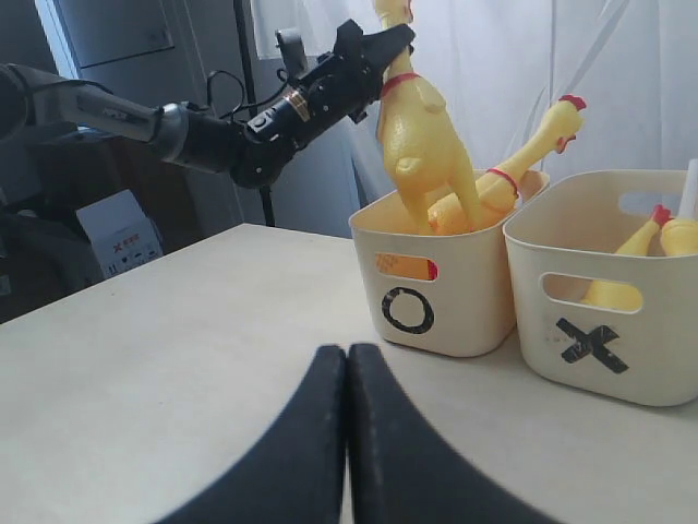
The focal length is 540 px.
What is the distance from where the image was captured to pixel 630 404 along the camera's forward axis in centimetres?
46.4

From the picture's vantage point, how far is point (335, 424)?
84 millimetres

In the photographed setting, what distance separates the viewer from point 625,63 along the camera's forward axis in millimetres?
704

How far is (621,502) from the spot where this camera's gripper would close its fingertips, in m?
0.352

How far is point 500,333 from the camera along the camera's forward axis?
0.566 m

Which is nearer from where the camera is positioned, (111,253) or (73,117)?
(73,117)

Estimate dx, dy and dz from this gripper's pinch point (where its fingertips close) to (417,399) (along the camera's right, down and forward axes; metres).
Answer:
(0.068, 0.121, 0.396)

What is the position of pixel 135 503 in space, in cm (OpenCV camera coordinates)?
(-17.5, 22.0, 45.0)

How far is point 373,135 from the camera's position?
1.223 m

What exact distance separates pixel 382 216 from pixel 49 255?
1760 millimetres

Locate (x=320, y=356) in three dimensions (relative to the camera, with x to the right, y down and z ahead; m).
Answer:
(-0.005, 0.024, 0.110)

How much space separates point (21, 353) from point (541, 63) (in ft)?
2.754

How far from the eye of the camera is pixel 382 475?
69 millimetres

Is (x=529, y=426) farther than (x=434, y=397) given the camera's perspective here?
No

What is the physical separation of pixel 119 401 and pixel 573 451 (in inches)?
18.20

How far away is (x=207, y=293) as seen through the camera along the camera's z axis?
0.841 meters

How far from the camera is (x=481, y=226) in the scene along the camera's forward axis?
0.579 metres

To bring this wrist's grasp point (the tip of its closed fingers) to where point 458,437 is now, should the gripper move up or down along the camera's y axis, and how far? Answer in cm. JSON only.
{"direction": "down", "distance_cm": 13.6}

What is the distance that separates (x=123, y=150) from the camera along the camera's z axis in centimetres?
200.1

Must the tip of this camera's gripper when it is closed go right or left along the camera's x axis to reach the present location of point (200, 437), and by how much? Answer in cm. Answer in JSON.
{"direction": "left", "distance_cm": 13.9}

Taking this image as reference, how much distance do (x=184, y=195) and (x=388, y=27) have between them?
1813mm

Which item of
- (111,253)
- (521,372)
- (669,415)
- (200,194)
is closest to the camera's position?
(669,415)

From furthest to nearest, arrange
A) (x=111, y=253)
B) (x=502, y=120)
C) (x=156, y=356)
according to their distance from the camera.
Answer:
(x=111, y=253)
(x=502, y=120)
(x=156, y=356)

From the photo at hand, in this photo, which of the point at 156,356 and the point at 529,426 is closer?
the point at 529,426

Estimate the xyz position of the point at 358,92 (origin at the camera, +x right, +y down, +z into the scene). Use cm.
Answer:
(1.1, -14.7, 53.8)

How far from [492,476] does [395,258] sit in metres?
0.229

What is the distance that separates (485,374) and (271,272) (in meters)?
0.440
